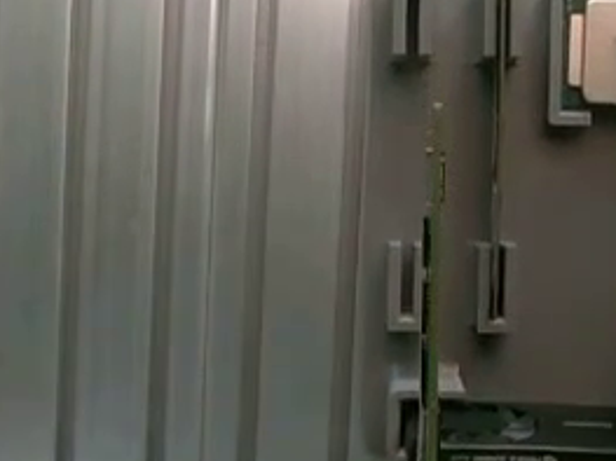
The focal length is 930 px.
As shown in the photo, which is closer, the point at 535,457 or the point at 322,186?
the point at 535,457

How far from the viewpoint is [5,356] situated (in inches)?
16.05

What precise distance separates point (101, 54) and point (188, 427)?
0.537ft

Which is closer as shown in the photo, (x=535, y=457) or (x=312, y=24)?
(x=535, y=457)

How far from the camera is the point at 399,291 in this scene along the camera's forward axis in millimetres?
373

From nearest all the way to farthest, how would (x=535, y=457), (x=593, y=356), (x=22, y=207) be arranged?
(x=535, y=457) → (x=593, y=356) → (x=22, y=207)

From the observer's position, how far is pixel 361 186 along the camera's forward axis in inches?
15.50

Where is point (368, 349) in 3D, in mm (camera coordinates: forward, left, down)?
(392, -26, 51)

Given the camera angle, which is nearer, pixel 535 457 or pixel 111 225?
pixel 535 457

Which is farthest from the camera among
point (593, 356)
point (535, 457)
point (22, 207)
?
point (22, 207)

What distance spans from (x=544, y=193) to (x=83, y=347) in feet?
0.681

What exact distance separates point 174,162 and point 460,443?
0.172 metres

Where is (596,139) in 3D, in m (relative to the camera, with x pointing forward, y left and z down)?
(0.379, -0.121, -0.038)

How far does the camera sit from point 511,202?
38.2 cm

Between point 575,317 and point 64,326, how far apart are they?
218 mm

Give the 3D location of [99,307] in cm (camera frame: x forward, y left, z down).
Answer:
(40.4, 8.9, 3.3)

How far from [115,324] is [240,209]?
7.3cm

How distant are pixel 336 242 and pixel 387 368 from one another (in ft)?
0.190

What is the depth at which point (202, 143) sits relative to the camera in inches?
15.74

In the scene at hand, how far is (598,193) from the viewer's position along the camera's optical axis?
1.245ft

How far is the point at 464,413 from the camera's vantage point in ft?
1.143

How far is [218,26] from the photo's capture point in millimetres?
399

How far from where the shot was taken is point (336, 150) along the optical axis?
0.395 metres
